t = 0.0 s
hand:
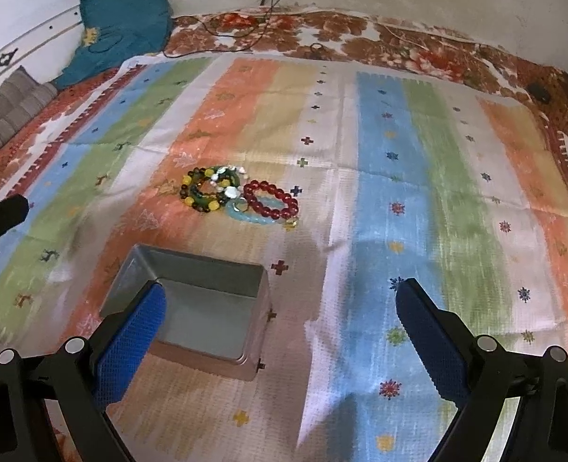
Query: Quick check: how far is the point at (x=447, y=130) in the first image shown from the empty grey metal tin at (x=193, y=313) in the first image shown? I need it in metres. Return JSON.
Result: {"answer_m": 0.550}
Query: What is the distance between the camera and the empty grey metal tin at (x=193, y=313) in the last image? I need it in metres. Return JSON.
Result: {"answer_m": 0.289}
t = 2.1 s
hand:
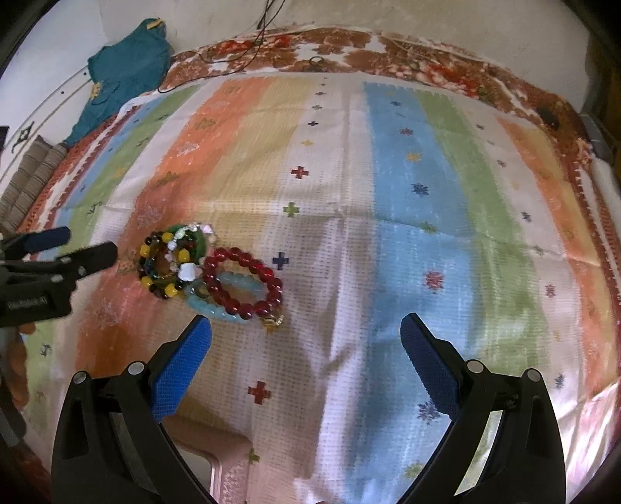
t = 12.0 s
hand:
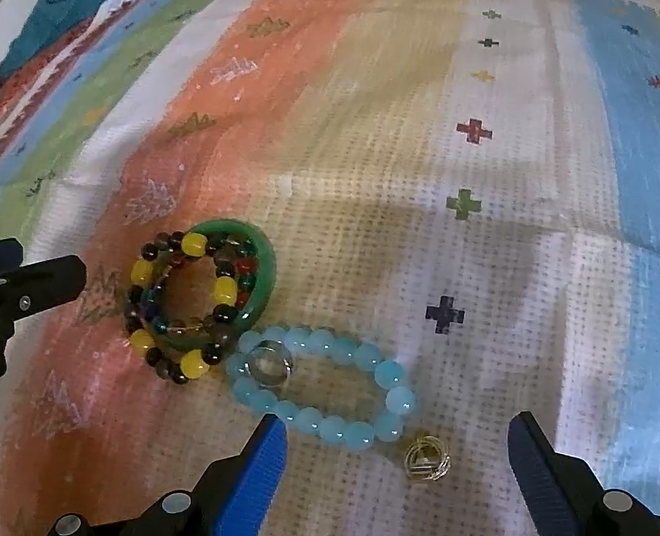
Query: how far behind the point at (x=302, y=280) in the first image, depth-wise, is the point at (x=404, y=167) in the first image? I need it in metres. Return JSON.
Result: {"answer_m": 0.108}
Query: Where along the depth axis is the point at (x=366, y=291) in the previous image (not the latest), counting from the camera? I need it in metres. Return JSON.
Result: {"answer_m": 0.195}
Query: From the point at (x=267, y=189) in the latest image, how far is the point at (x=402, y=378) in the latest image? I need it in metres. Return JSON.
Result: {"answer_m": 0.125}
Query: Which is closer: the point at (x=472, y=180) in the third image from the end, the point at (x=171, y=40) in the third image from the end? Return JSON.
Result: {"answer": "point at (x=472, y=180) in the third image from the end"}
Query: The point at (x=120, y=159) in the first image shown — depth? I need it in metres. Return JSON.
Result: {"answer_m": 0.439}
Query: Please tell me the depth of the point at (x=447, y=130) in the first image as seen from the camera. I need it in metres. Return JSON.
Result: {"answer_m": 0.490}
